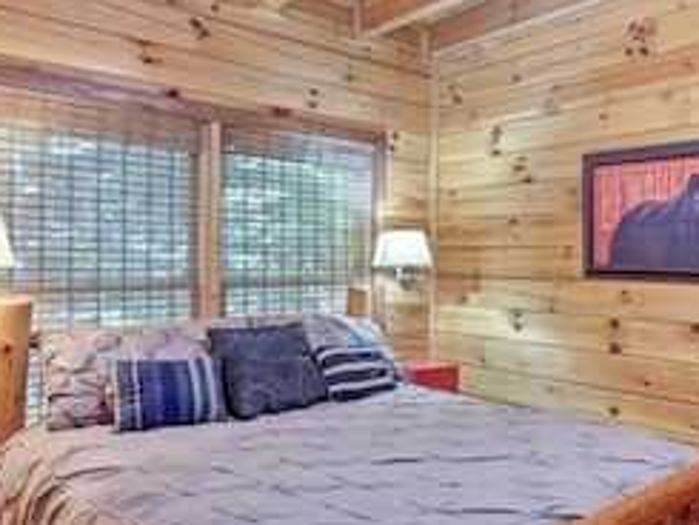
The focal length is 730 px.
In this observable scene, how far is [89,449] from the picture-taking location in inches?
95.7

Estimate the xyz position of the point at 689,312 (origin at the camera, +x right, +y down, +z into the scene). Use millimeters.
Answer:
(1455, 211, 2903)

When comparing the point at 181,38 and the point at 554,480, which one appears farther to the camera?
the point at 181,38

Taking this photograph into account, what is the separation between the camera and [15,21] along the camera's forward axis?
3.14 m

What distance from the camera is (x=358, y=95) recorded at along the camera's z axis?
4.07 m

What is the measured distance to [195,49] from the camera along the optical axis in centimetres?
355

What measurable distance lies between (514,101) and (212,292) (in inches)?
71.4

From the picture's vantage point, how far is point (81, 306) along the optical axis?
3.31 metres

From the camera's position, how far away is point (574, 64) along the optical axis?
3443 mm

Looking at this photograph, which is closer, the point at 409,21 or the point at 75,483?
the point at 75,483

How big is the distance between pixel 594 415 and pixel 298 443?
163cm

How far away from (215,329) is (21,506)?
97 centimetres

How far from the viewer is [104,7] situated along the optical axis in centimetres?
333

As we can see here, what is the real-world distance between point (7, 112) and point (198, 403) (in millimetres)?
1389

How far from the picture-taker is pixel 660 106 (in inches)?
119

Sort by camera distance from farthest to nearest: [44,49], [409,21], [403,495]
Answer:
[409,21]
[44,49]
[403,495]

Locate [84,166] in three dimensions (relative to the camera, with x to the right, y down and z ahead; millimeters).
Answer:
(-1050, -407, 3294)

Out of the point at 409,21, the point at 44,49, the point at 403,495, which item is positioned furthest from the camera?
the point at 409,21

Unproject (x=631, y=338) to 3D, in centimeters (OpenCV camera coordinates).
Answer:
(130, 34, 316)

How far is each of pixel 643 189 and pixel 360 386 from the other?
1.50 meters

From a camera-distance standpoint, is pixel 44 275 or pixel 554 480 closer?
pixel 554 480

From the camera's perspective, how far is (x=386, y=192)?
419cm

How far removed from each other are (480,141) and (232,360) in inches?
75.3
